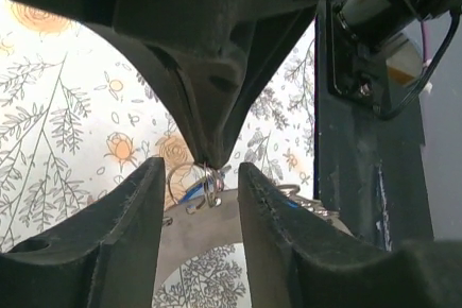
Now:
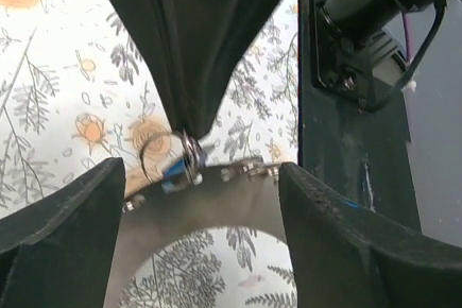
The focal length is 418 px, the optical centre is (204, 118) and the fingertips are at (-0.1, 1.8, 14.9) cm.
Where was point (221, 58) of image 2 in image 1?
[234, 112]
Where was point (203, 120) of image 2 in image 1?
[220, 155]
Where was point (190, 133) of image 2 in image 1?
[209, 164]
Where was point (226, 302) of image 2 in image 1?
[247, 305]
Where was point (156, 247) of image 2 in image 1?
[182, 260]
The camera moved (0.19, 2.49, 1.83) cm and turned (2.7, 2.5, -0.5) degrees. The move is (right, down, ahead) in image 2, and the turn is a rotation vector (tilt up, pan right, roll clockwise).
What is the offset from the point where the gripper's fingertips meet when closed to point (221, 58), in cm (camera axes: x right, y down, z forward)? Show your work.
Same point in image 1: (234, 112)
Lens distortion: small
Corrected for the turn = (234, 112) rotated by (-2.7, -2.5, 0.5) degrees = (216, 132)
Shift in y = 132 − 58 = 74 px
Pixels from centre = 132 − 118 = 14 px
Depth = (focal length × move down − pixels from centre × move ahead) ÷ shift = (418 × 2.49 − 14 × 1.83) ÷ 74 = (1040.82 − 25.62) ÷ 74 = 1015.2 ÷ 74 = 13.7 cm
Right of the camera = (x − centre x) × depth ÷ focal length = (221 − 204) × 13.7 ÷ 418 = 0.6 cm
Down from the camera = (y − centre y) × depth ÷ focal length = (58 − 118) × 13.7 ÷ 418 = -2.0 cm
Offset = (right, down, depth) − fingertips = (0.6, -2.0, 13.7) − (-0.1, 1.8, 14.9) = (0.7, -3.8, -1.2) cm
Is that point where the fingertips would close? no
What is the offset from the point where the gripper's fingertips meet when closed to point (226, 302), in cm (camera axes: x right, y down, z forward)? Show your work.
Same point in image 1: (247, 305)
Lens distortion: small
Corrected for the turn = (247, 305) rotated by (-2.7, -2.5, 0.5) degrees = (228, 329)
Shift in y = 329 − 302 = 27 px
Pixels from centre = 329 − 118 = 211 px
Depth = (focal length × move down − pixels from centre × move ahead) ÷ shift = (418 × 2.49 − 211 × 1.83) ÷ 27 = (1040.82 − 386.13) ÷ 27 = 654.69 ÷ 27 = 24.2 cm
Right of the camera = (x − centre x) × depth ÷ focal length = (226 − 204) × 24.2 ÷ 418 = 1.3 cm
Down from the camera = (y − centre y) × depth ÷ focal length = (302 − 118) × 24.2 ÷ 418 = 10.7 cm
Offset = (right, down, depth) − fingertips = (1.3, 10.7, 24.2) − (-0.1, 1.8, 14.9) = (1.4, 8.9, 9.3) cm
Is that point where the fingertips would close? no
